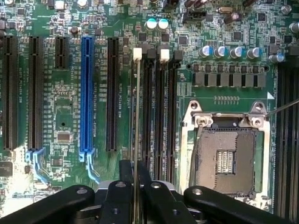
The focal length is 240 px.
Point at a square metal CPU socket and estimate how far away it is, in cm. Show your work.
Pixel: (225, 150)
Endpoints: (180, 147), (269, 150)
Apparent size = √((269 − 180)² + (150 − 147)²) = 89 px
True size ≈ 7.6 cm
Distance from the camera = focal length × true size ÷ apparent size = 240 × 7.6 ÷ 89 = 20.5 cm
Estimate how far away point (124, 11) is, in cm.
19.5
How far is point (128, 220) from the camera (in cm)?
8.0
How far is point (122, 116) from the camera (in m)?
0.20
